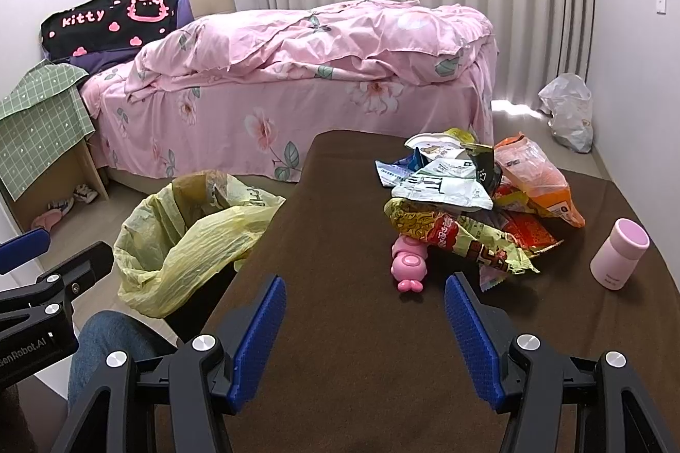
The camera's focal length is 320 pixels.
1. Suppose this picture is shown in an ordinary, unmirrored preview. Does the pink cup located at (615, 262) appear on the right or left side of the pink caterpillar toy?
Right.
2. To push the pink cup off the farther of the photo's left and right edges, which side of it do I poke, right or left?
Right.
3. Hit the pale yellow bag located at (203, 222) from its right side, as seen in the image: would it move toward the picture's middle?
No.
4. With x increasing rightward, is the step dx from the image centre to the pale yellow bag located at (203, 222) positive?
No.
